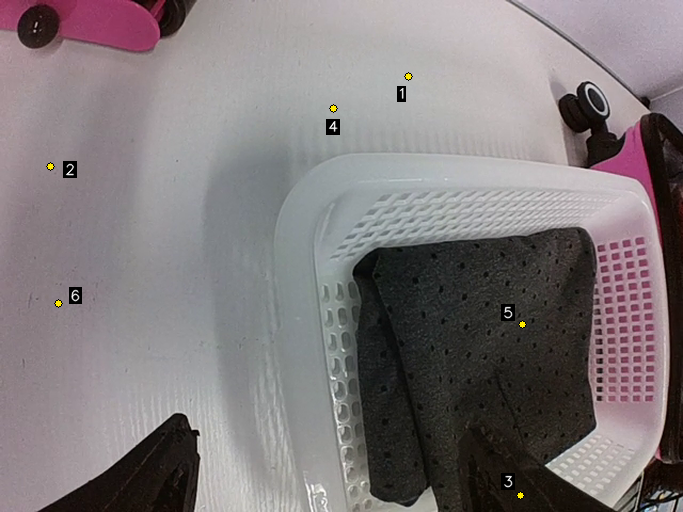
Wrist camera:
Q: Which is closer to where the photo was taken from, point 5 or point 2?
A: Point 2
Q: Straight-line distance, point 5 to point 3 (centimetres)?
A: 22.1 centimeters
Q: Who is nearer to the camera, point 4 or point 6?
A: Point 6
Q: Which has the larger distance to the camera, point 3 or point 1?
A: Point 1
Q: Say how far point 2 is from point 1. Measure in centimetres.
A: 28.9 centimeters
